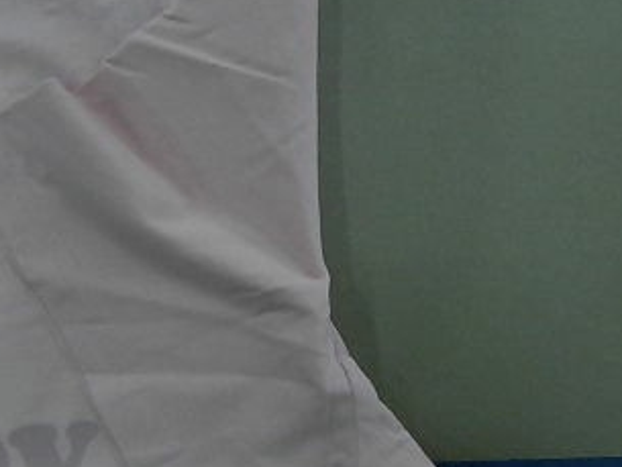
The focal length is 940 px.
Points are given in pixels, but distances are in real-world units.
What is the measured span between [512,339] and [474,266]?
0.100ft

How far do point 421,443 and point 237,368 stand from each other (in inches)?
2.92

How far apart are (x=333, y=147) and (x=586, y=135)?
0.310 feet

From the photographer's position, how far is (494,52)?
0.35 metres

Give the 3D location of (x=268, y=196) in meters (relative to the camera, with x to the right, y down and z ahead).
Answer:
(-0.016, -0.014, 0.359)

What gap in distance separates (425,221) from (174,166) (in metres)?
0.10

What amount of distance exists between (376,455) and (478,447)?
0.04 metres

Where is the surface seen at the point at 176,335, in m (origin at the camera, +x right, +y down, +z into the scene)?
(-0.051, 0.038, 0.364)

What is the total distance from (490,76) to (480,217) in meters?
0.05

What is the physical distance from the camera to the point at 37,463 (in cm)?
37.4

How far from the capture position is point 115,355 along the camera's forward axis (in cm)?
36.8

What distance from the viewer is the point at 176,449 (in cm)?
36.8

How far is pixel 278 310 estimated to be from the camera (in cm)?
35.5

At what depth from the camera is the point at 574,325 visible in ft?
1.15

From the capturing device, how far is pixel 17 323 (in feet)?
1.23

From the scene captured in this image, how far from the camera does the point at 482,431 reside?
0.36 m

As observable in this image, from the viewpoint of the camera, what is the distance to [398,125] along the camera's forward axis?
1.162ft

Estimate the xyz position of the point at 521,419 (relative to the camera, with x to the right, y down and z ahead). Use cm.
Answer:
(7.8, 6.8, 35.5)
